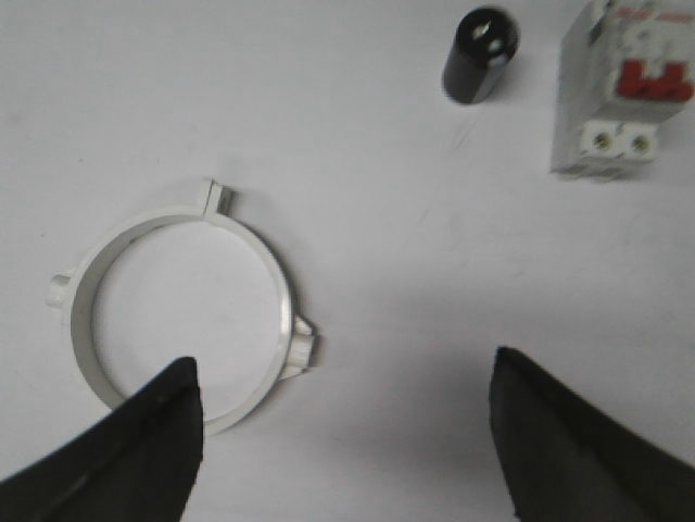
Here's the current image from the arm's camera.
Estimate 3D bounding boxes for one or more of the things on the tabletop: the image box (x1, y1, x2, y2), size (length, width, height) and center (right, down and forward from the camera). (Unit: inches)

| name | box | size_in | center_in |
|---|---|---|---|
| black cylinder | [442, 7, 519, 103] | [1.3, 1.1, 2.0] | [2.6, -4.0, 11.0] |

